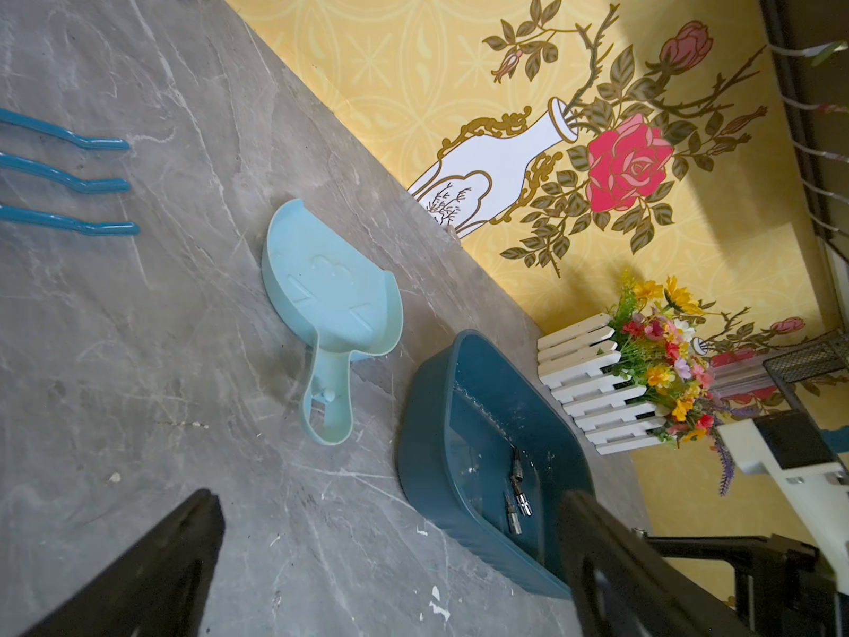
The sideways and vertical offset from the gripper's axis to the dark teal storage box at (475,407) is 10.4 cm to the right and 19.0 cm down.
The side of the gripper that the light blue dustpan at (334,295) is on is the left.
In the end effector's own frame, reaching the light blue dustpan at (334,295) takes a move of 4.6 cm to the left, 4.8 cm down and 23.3 cm forward.
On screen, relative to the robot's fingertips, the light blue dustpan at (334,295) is higher.
